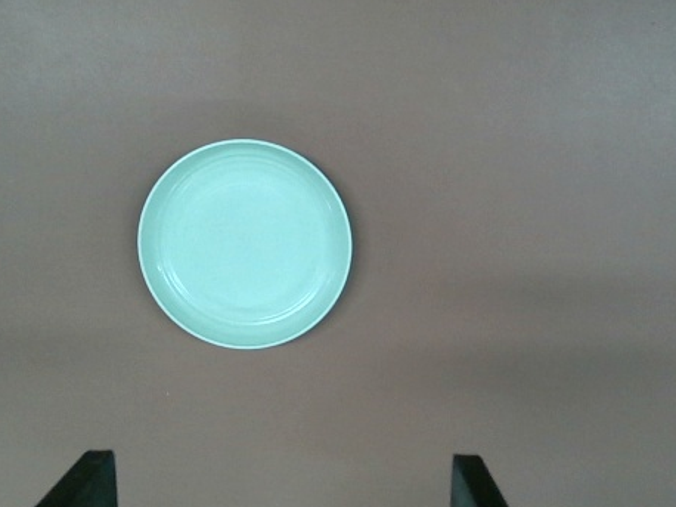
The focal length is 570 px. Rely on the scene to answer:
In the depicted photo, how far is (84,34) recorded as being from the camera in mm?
516

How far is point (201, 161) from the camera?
526mm

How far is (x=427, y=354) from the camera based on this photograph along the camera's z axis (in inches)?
22.98

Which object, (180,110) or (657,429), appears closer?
(180,110)

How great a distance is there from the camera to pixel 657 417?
1.976 feet

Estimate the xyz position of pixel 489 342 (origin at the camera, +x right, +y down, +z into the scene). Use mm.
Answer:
(154, 90, 583)

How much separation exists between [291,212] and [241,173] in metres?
0.059

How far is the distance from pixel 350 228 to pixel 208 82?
0.190m

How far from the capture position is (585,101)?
1.768 feet

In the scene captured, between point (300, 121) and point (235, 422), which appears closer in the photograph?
point (300, 121)

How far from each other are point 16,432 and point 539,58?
2.116ft

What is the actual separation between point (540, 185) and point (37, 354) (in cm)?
53.1

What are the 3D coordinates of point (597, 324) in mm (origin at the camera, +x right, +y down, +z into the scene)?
(263, 72, 582)

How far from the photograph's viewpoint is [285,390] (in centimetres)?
58.8

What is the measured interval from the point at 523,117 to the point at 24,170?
1.564 ft

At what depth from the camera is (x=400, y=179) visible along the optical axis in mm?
549

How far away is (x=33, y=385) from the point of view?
0.581 meters

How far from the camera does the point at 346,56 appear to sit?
1.725 feet

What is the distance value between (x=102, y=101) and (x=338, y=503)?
47.6 cm

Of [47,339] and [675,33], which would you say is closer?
[675,33]

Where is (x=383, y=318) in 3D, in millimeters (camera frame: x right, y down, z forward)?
(45, 65, 575)
